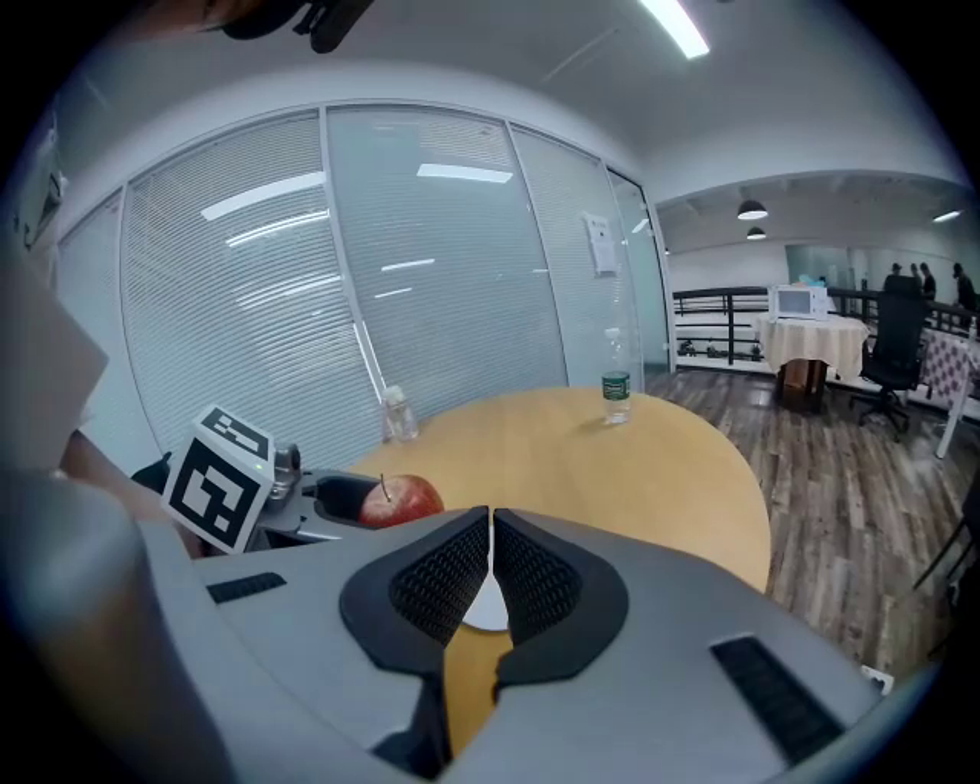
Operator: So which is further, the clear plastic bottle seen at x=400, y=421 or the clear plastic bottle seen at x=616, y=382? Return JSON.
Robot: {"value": "clear plastic bottle seen at x=400, y=421"}
